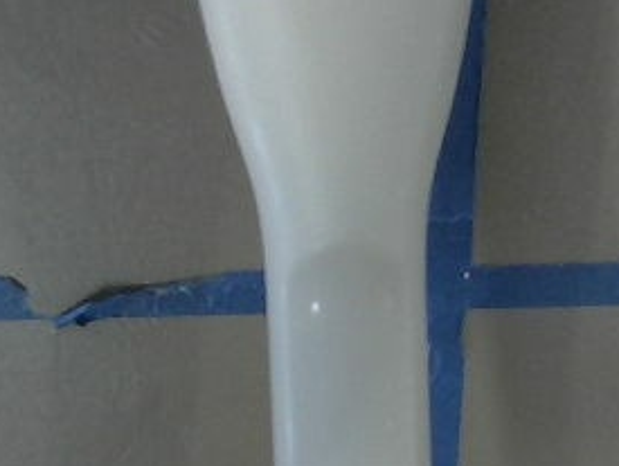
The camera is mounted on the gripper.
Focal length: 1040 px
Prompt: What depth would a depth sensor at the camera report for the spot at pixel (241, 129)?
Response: 5.8 inches

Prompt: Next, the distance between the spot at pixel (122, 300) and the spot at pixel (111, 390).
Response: 0.9 inches

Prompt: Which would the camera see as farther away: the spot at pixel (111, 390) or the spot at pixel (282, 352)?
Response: The spot at pixel (111, 390)

